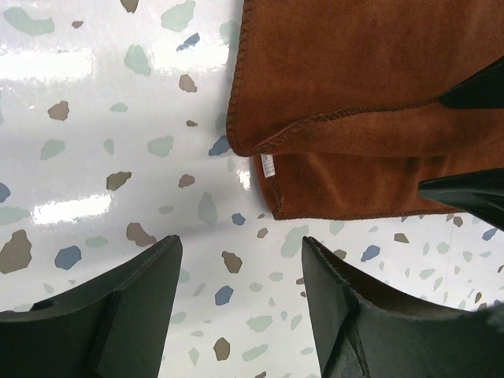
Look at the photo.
**How far apart sideways are the gripper tips and the small white label, and in what direction (millimeters)? Leave out the unit. Positive means left.**
-16

**Figure out whether the rust-brown towel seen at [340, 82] lies left or right of the hand.**
right

**From the fingertips, how far forward (along the gripper axis) is the rust-brown towel (millimeters)? Leave out the unit.**
98

